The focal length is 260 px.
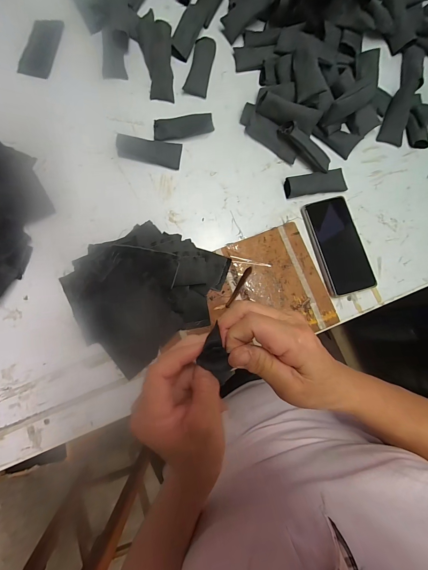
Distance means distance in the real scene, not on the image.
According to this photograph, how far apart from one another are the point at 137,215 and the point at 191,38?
34.0 centimetres

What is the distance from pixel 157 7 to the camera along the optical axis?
498mm

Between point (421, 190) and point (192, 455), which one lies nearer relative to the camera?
point (192, 455)

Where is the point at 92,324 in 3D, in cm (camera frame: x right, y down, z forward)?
(-18.0, 5.9, 38.9)

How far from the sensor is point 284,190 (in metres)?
0.448

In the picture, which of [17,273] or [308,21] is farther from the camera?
[308,21]

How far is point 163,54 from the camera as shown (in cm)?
44.1

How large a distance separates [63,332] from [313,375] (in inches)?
14.36

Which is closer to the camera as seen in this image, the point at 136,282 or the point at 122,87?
the point at 136,282

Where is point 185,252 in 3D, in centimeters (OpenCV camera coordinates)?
(-4.4, -5.0, 40.1)

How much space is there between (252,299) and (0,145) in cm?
47.4

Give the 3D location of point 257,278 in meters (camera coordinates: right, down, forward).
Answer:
(0.067, -0.010, 0.411)

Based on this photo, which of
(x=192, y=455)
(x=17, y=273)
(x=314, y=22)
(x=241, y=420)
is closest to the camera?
(x=192, y=455)

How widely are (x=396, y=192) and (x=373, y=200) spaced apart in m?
0.046

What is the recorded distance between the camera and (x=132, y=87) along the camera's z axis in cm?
46.5

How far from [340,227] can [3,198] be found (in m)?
0.530

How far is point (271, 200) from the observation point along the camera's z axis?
44.6cm

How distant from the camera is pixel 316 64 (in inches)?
16.43

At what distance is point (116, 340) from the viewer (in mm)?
379

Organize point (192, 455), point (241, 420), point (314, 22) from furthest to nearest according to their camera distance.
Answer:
point (314, 22)
point (241, 420)
point (192, 455)

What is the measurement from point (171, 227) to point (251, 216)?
0.438 feet

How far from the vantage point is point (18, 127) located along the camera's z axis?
0.443 m

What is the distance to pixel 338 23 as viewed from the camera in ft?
1.504
